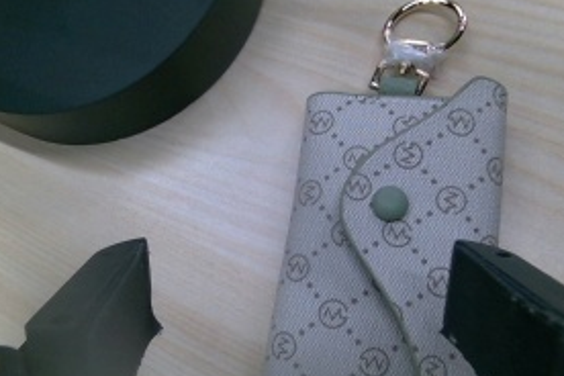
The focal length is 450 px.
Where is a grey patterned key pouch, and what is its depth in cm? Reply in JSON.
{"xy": [401, 152], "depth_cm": 13.3}
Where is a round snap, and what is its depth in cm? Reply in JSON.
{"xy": [391, 203], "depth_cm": 12.8}
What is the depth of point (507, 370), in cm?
7.2
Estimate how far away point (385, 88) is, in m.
0.153
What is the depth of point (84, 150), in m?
0.186
